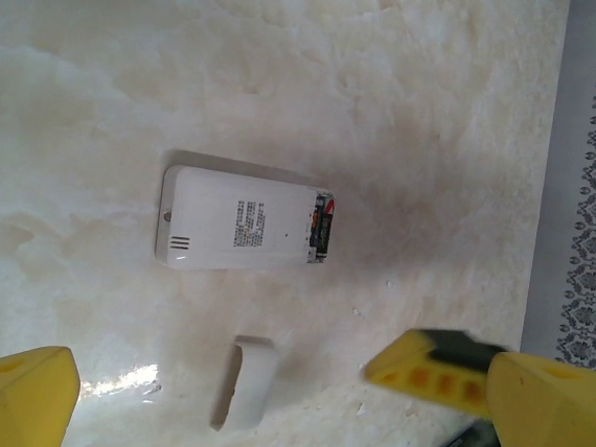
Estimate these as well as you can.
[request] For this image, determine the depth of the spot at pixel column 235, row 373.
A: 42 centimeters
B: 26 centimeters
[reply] B
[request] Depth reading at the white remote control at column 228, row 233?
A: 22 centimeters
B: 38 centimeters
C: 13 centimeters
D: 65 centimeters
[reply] A
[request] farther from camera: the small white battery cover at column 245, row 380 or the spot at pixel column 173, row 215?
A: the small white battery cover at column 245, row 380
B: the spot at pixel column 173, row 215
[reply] A
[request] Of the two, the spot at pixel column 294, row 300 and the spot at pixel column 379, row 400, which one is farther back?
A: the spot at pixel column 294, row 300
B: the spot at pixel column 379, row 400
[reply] B
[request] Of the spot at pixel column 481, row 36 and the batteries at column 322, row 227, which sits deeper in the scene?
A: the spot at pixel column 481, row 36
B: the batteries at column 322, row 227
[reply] A
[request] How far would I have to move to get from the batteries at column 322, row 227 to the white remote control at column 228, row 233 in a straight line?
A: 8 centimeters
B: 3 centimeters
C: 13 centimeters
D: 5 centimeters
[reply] A
